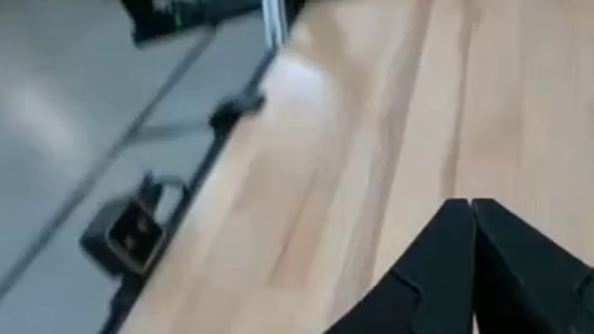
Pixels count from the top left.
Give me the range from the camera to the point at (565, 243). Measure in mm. 318 millimetres.
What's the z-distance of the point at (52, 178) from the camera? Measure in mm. 2716 millimetres.
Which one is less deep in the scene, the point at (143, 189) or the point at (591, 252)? The point at (591, 252).
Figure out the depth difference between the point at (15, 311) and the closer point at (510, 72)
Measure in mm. 1625 millimetres.
